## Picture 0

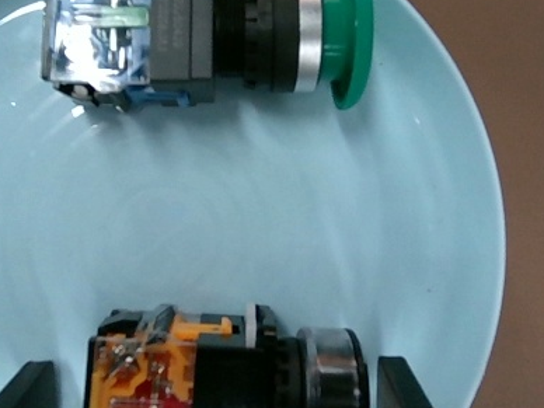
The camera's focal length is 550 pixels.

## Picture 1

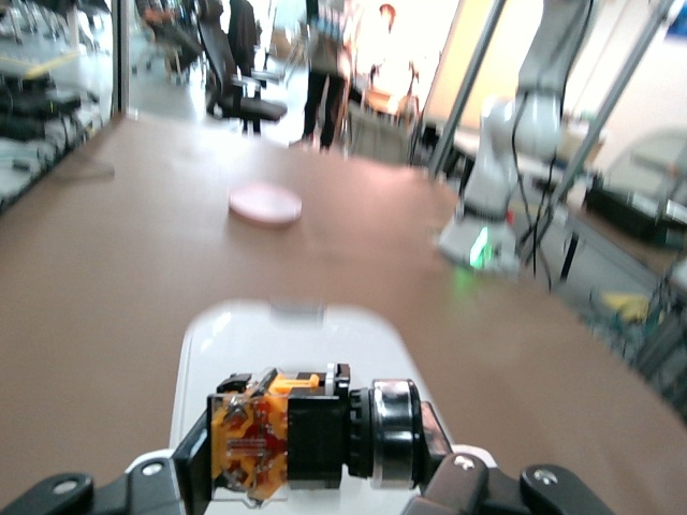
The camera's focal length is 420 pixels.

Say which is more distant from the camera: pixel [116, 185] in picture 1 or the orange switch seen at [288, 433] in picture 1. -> Pixel [116, 185] in picture 1
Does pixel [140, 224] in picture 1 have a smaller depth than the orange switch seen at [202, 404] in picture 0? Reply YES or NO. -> NO
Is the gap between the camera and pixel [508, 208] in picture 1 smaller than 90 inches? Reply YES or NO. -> YES
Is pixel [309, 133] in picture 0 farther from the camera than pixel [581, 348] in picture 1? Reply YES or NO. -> NO
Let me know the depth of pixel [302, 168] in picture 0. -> 6.3 inches
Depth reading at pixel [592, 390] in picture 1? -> 29.7 inches
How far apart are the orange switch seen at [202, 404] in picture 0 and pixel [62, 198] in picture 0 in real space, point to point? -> 2.7 inches
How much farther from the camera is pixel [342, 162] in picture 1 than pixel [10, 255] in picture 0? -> 56.4 inches
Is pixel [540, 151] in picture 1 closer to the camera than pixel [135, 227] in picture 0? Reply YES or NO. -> NO
